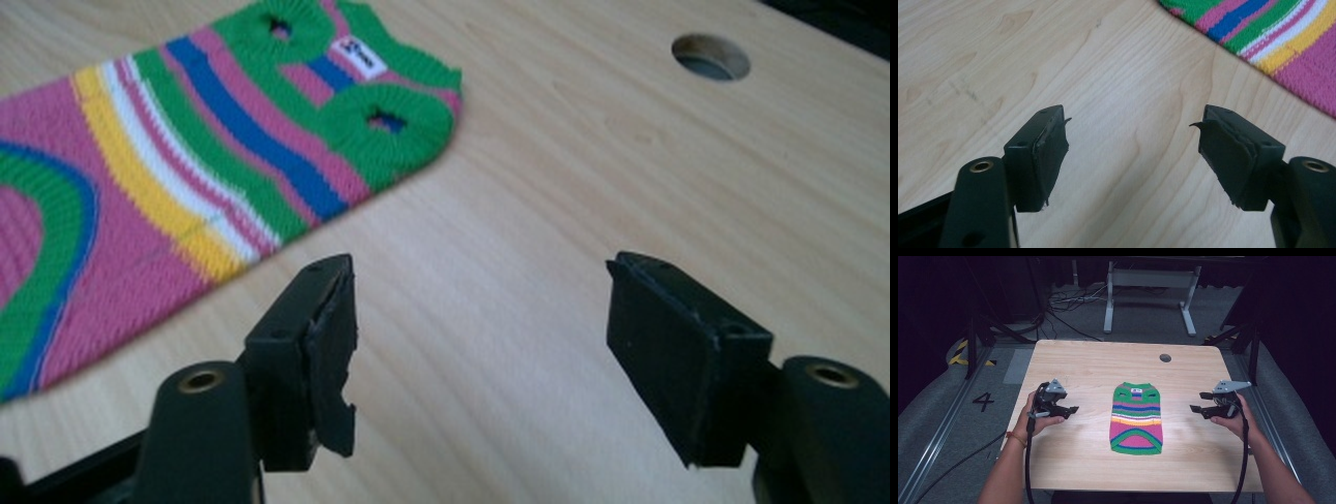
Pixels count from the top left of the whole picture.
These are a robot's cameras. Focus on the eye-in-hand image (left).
3D dist the small white label at pixel x=355, y=58 to pixel x=488, y=314:
17.3 cm
the small white label at pixel x=355, y=58 depth estimate:
26.6 cm
camera-nearest of pixel x=232, y=206 and pixel x=509, y=88:
pixel x=232, y=206
pixel x=226, y=434 to pixel x=509, y=88 straight line:
25.1 cm
distance camera to pixel x=488, y=314:
19.2 cm
viewer distance to pixel x=703, y=156:
24.6 cm
spatial distance pixel x=477, y=353 to pixel x=232, y=206:
13.0 cm
pixel x=131, y=328 / pixel x=703, y=156 distance:
28.4 cm
